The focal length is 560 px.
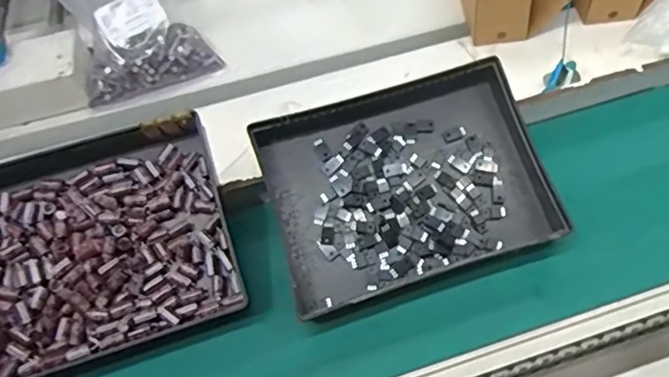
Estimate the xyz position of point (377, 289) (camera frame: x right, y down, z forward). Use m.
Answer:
(0.036, 0.081, 0.450)

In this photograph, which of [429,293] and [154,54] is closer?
[429,293]

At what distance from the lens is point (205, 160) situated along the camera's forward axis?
0.490 metres

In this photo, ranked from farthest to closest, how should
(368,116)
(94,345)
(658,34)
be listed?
(658,34) > (368,116) > (94,345)

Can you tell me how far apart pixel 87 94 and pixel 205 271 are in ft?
1.507

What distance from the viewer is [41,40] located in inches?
32.34

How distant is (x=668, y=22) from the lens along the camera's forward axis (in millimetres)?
723

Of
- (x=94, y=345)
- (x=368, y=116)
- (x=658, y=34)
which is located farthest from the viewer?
(x=658, y=34)

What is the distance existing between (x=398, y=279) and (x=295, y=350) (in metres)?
0.099

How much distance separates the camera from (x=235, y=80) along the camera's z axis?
0.827 metres

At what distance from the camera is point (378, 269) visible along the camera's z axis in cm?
45.4

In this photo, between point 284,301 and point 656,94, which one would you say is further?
point 656,94

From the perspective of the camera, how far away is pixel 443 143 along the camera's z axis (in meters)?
0.485

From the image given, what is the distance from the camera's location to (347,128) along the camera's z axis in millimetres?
493

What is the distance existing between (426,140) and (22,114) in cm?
60.7

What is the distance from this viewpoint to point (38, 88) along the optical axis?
78.9 cm

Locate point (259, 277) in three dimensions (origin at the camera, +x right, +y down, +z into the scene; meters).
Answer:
(-0.060, 0.073, 0.466)

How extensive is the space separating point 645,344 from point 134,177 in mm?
493

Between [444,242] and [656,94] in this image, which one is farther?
[656,94]

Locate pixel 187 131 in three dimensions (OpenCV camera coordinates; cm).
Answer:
(-12.7, -5.0, 49.7)

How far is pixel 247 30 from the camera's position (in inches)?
35.41

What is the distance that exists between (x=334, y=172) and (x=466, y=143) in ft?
0.391

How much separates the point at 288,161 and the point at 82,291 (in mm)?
190
